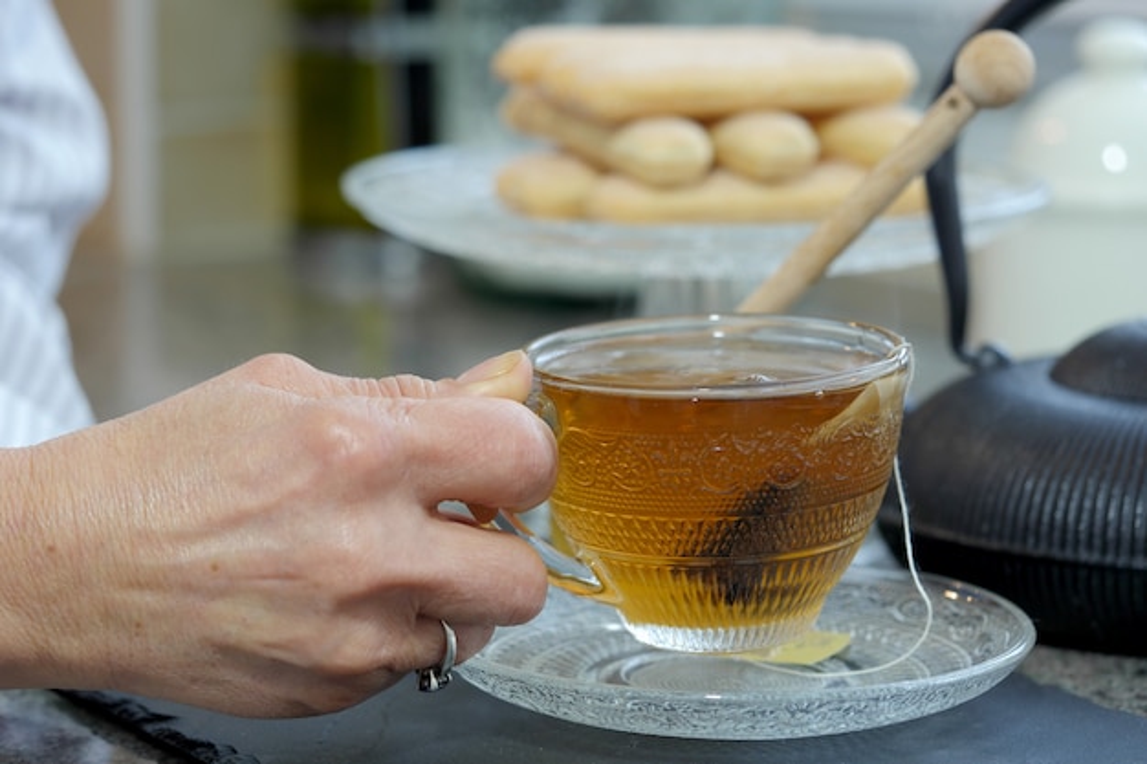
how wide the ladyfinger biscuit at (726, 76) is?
2.6 cm.

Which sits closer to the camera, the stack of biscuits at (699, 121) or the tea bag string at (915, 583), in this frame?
The tea bag string.

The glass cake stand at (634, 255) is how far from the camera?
84.9 cm.

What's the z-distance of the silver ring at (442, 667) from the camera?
58.0 cm.

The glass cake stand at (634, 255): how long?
21.3 cm.

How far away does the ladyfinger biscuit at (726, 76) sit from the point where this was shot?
93.7 cm.

